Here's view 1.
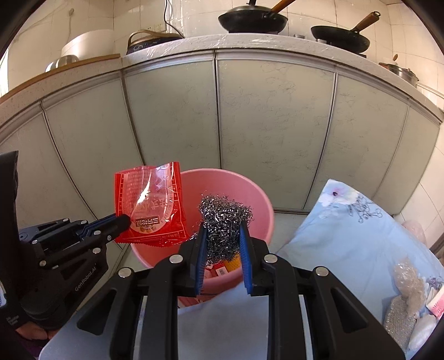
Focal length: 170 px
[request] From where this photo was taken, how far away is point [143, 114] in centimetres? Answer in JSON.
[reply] {"result_cm": 60.0}
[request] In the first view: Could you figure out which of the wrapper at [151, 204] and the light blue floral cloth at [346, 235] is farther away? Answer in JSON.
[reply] {"result": "light blue floral cloth"}
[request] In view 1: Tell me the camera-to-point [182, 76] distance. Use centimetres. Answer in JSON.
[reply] {"result_cm": 48.7}
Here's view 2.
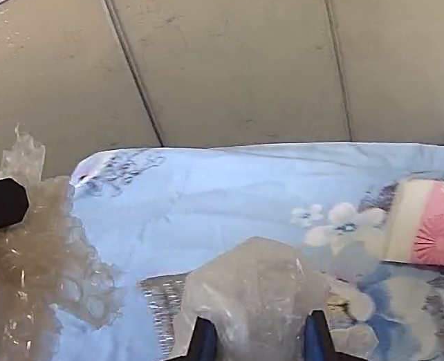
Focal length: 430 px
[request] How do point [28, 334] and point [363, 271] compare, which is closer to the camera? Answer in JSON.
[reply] {"result": "point [28, 334]"}
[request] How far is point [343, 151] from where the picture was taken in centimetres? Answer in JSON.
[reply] {"result_cm": 32.1}
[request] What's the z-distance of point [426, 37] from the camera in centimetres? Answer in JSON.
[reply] {"result_cm": 87.3}
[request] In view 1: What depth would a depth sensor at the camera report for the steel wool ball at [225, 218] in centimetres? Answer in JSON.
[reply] {"result_cm": 12.1}
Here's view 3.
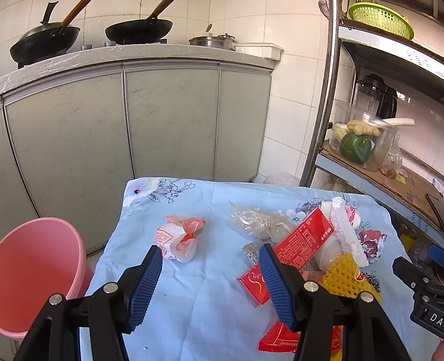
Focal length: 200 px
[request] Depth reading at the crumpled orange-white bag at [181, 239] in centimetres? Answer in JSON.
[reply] {"result_cm": 21.7}
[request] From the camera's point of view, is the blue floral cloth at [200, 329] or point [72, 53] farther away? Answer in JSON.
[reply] {"result": "point [72, 53]"}
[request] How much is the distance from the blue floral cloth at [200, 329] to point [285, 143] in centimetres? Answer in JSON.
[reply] {"result_cm": 105.2}
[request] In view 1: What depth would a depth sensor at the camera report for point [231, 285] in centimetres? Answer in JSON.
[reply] {"result_cm": 17.9}
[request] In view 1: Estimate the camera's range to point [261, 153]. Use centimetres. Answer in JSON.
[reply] {"result_cm": 62.8}
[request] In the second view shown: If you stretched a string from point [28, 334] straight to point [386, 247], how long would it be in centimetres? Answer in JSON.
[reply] {"result_cm": 19.5}
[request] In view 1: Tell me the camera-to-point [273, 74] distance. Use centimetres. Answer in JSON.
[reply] {"result_cm": 43.7}
